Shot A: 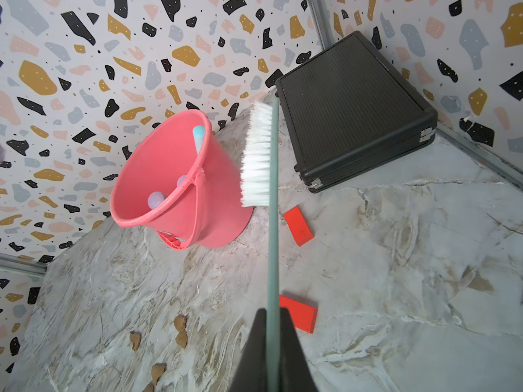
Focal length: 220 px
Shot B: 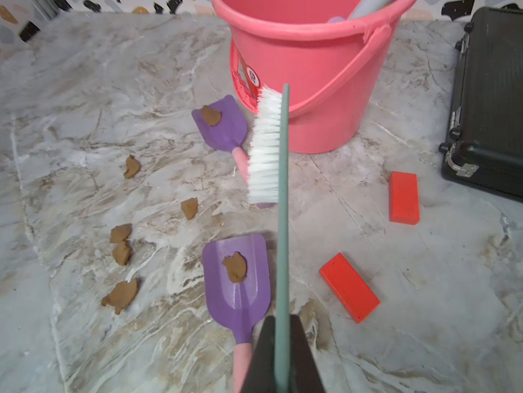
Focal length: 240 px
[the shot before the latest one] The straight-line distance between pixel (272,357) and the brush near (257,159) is 8.5 centimeters.
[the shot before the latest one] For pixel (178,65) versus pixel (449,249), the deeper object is pixel (178,65).
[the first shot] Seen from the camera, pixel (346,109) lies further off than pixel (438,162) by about 5.7 centimeters.
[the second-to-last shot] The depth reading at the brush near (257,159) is 12.2 centimeters.
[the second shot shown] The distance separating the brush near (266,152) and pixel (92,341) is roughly 28.8 centimeters.
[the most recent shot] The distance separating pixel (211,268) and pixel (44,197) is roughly 29.2 centimeters.
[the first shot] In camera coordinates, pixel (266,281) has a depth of 36.6 centimeters.
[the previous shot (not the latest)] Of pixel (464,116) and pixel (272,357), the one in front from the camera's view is pixel (272,357).
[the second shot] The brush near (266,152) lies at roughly 12.3 centimeters from the camera.
